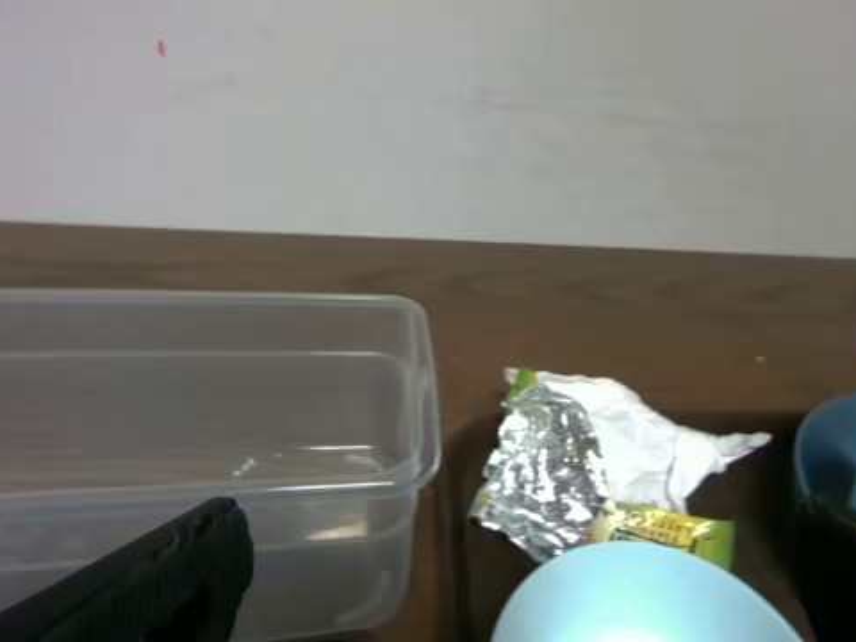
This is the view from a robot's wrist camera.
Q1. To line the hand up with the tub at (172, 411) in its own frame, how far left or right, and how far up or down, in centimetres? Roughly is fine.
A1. Left 18 centimetres, down 11 centimetres

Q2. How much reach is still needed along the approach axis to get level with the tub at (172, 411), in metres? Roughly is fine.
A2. 0.19 metres

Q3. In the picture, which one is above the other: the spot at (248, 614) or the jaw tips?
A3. The jaw tips

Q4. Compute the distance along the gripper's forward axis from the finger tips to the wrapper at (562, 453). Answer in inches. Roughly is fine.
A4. 7 inches

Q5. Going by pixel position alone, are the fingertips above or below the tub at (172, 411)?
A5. Below

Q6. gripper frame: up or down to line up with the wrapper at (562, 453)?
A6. Down

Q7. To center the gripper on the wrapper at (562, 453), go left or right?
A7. Right

